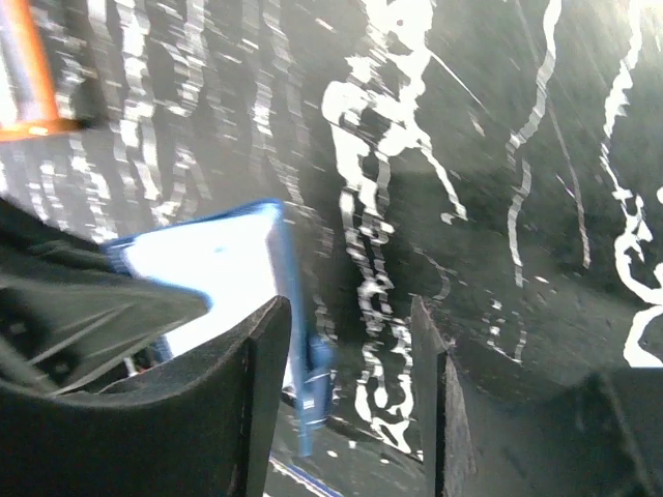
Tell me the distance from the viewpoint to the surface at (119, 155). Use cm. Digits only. 39.2
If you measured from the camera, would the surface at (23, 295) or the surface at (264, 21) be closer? surface at (23, 295)
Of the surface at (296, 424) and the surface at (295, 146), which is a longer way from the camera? surface at (296, 424)
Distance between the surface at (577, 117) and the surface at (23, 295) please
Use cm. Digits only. 24.0
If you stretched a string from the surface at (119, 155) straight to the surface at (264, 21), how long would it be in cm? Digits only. 21.1
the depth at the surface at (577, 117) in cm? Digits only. 15.7
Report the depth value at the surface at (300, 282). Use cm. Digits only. 28.9
